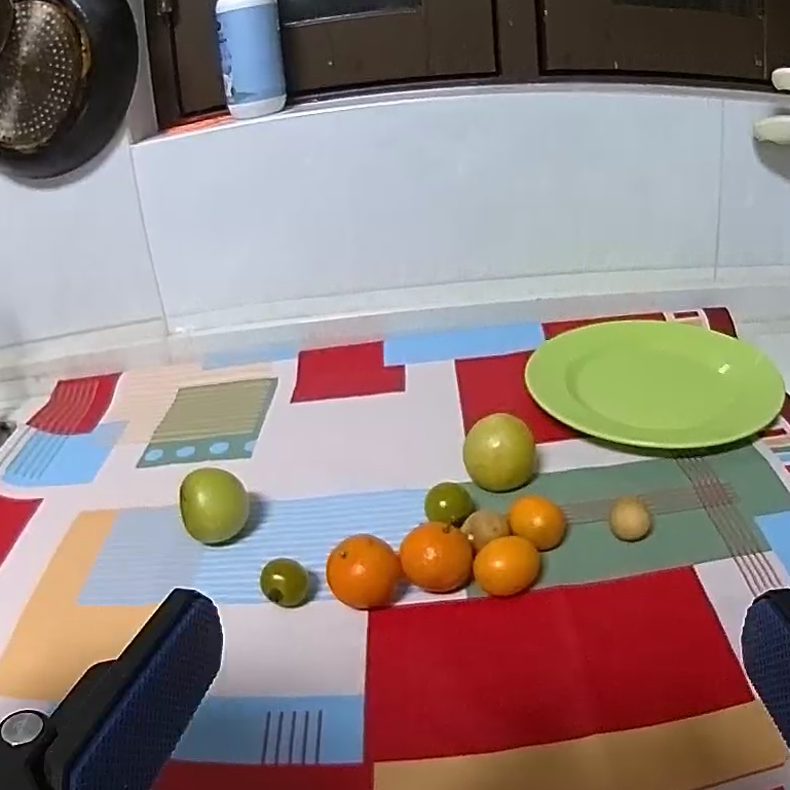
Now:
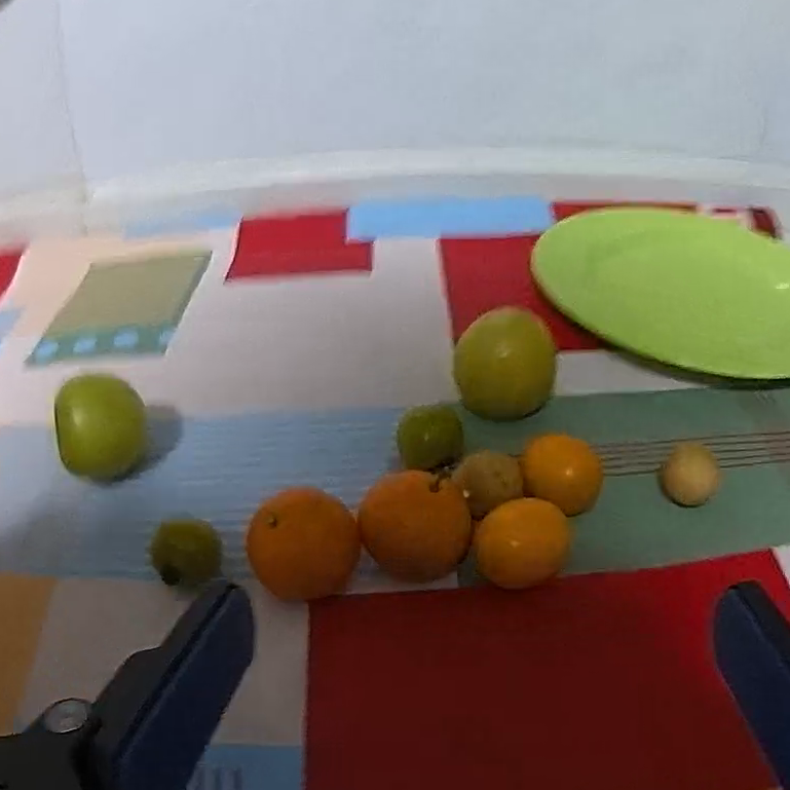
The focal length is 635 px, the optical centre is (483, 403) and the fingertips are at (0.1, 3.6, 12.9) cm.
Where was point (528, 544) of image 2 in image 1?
[507, 565]
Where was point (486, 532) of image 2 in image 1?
[480, 559]
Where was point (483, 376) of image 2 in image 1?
[482, 461]
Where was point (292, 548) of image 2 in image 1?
[354, 576]
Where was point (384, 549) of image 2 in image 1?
[414, 573]
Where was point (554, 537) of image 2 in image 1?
[527, 561]
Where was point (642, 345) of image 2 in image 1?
[607, 431]
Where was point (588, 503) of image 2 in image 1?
[557, 542]
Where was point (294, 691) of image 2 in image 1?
[357, 663]
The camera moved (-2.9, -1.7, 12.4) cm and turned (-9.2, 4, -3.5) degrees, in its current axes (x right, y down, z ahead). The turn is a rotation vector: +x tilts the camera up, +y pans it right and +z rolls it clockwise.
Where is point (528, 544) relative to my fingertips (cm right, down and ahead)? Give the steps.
In image 1: (507, 565)
Lens distortion: small
Without the rotation = (507, 565) rotated by (9.2, -4, 3.5) degrees = (456, 460)
Shift in y = 460 − 544 = -84 px
Pixels from centre = 460 − 403 = 57 px
Depth = (focal length × move down − pixels from centre × move ahead) / shift = (635 × (-1.7) − 57 × 12.4) / (-84) = (-1079.5 − 706.8) / (-84) = -1786.3 / (-84) = 21.3 cm
Right of the camera ≈ 1.5 cm
Down from the camera ≈ 4.9 cm
Offset = (right, down, depth) − fingertips = (1.5, 4.9, 21.3) − (0.1, 3.6, 12.9) = (1.4, 1.3, 8.4) cm
Between the fingers? no
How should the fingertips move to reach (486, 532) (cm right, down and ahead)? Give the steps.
In image 1: (480, 559)
Lens distortion: small
Without the rotation = (480, 559) rotated by (9.2, -4, 3.5) degrees = (430, 453)
Shift in y = 453 − 532 = -79 px
Pixels from centre = 453 − 403 = 50 px
Depth = (focal length × move down − pixels from centre × move ahead) / shift = (635 × (-1.7) − 50 × 12.4) / (-79) = (-1079.5 − 620) / (-79) = -1699.5 / (-79) = 21.5 cm
Right of the camera = (x − centre x) × depth / focal length = (486 − 483) × 21.5 / 635 = 0.1 cm
Down from the camera = (y − centre y) × depth / focal length = (532 − 403) × 21.5 / 635 = 4.4 cm
Offset = (right, down, depth) − fingertips = (0.1, 4.4, 21.5) − (0.1, 3.6, 12.9) = (0.0, 0.8, 8.6) cm
Between the fingers? no
